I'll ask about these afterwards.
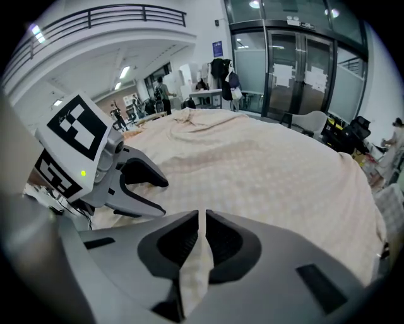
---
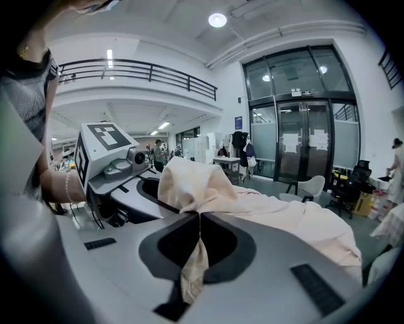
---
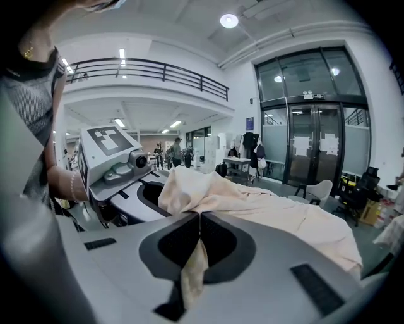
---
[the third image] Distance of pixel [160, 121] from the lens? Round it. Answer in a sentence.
I'd estimate 444 cm.

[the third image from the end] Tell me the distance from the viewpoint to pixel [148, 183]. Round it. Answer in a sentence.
Pixel [148, 183] sits about 19 cm away.

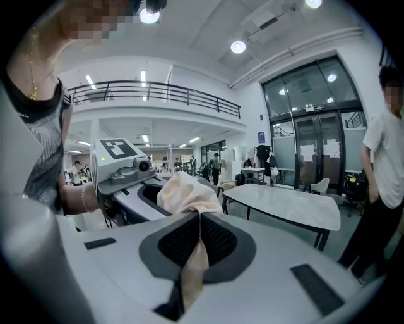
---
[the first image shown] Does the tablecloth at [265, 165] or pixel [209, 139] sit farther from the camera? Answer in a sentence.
Pixel [209, 139] is further away.

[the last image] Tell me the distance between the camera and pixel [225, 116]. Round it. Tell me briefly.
337 cm, roughly.

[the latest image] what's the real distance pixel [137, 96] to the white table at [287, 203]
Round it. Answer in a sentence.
It's about 383 cm.

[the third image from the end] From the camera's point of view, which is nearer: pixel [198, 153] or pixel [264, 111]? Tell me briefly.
Closer: pixel [264, 111]

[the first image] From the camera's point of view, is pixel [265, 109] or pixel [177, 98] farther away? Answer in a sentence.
Pixel [177, 98] sits farther back.

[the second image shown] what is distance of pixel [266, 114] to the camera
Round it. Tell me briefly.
Around 257 cm.

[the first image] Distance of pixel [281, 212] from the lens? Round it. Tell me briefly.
Around 12 cm.

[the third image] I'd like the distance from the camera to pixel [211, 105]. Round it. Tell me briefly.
286 cm.

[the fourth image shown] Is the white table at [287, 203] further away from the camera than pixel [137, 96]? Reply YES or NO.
NO

